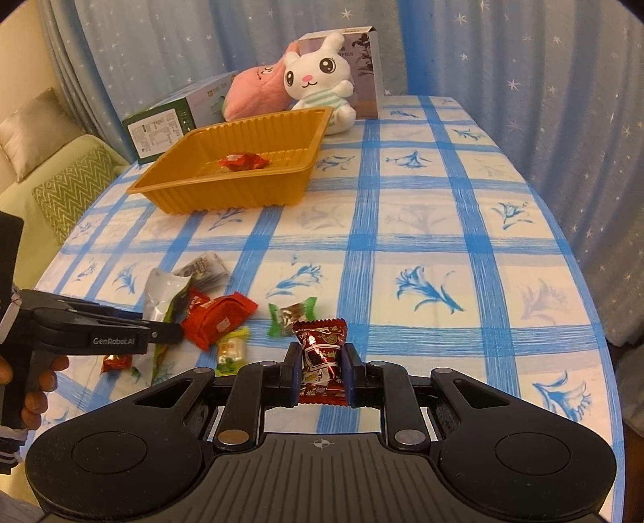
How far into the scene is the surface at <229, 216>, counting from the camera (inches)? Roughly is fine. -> around 15 inches
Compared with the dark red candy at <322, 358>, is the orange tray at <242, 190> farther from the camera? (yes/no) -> yes
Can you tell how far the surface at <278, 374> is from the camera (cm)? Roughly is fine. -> around 9 centimetres
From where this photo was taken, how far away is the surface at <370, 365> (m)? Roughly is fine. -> around 0.10 metres
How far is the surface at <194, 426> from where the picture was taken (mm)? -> around 66 millimetres
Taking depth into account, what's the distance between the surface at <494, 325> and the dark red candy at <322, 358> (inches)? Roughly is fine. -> around 6 inches
